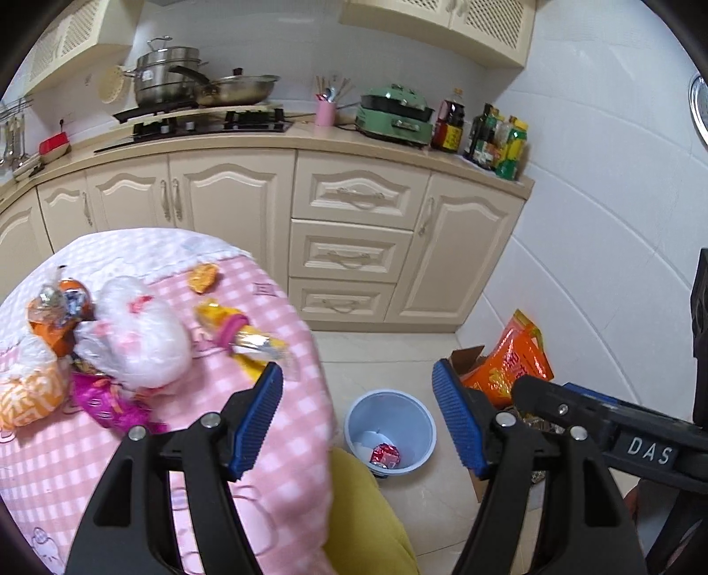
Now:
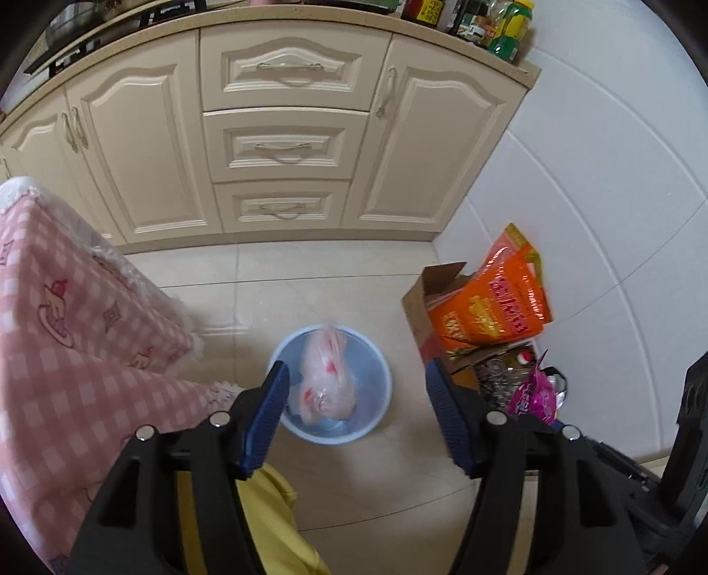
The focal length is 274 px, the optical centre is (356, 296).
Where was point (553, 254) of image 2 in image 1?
[550, 327]
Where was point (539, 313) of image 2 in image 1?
[543, 373]
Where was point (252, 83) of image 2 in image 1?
[332, 202]
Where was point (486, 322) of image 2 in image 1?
[503, 387]
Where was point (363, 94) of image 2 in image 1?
[410, 217]
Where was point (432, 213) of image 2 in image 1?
[456, 308]
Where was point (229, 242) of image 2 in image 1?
hidden
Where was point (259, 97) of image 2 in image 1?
[336, 215]
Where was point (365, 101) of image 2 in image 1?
[411, 223]
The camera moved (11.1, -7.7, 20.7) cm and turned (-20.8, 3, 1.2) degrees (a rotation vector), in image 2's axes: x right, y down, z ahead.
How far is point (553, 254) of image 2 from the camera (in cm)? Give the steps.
In image 1: (550, 327)
Lens distortion: too large to triangulate
Depth ≈ 54.7 cm
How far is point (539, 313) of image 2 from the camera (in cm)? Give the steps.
In image 1: (543, 373)
Lens distortion: too large to triangulate
Depth ≈ 58.5 cm
